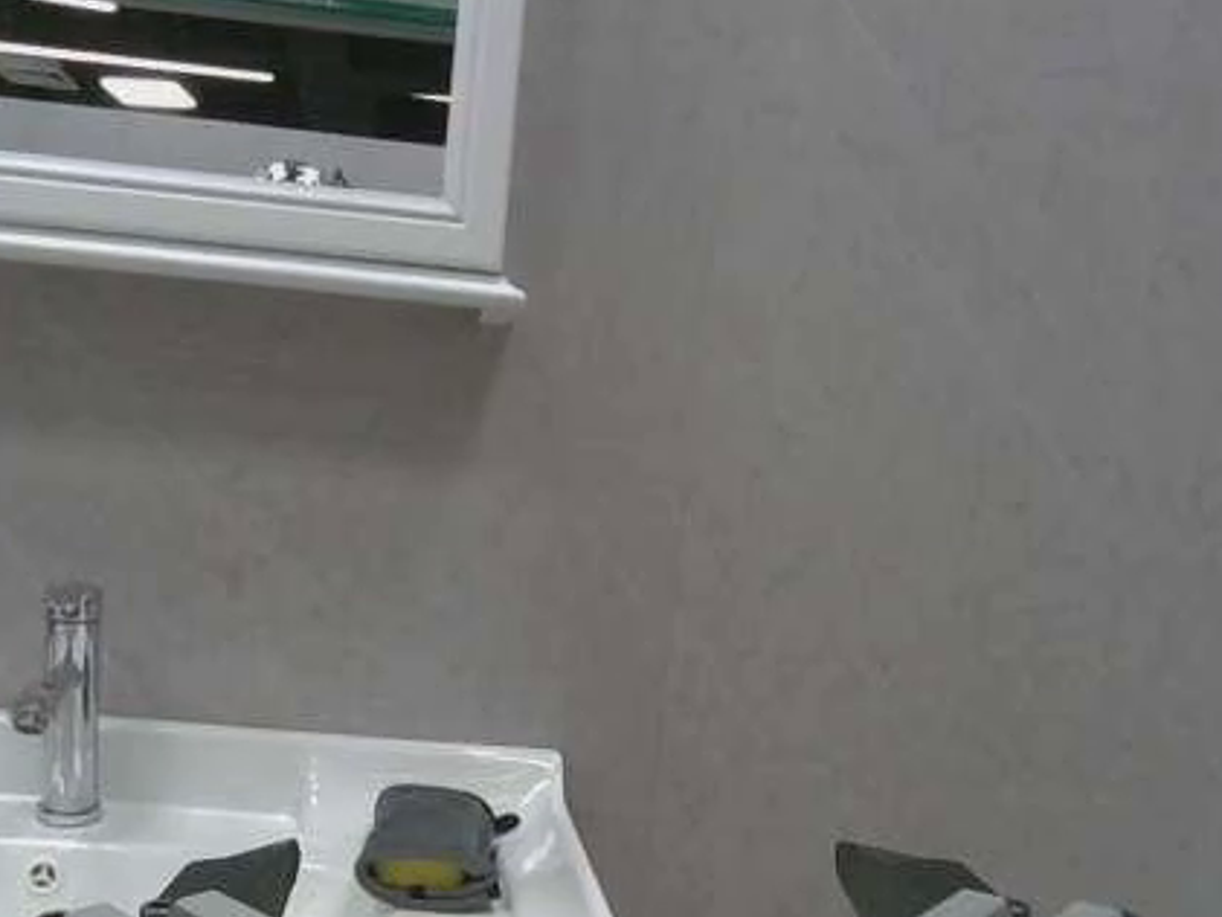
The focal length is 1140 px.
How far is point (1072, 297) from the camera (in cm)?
99.1
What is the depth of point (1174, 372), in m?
1.006
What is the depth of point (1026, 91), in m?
0.965
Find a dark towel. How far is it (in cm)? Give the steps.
Pixel: (428, 845)
Edges: (366, 833), (499, 866)
Apparent span = √((499 − 366)² + (866 − 833)²) = 137 px
Physical span ≈ 9.9 cm
Depth = focal length × physical span / apparent span = 1140 × 9.9 / 137 = 82.4 cm
